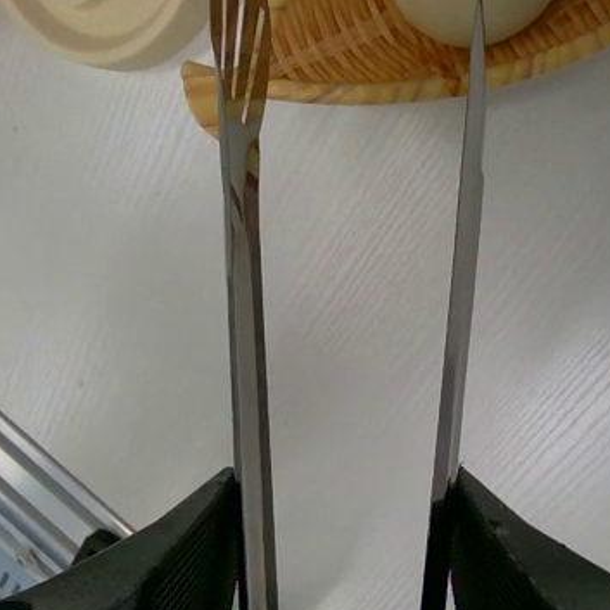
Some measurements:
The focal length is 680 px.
**Would the round cream lid at (118, 19) be cut away before the middle if you cropped the photo bit by bit from its right side?**
no

**From the camera's view, to which side is the gripper displaced from the round cream lid at (118, 19), right or left?**
right

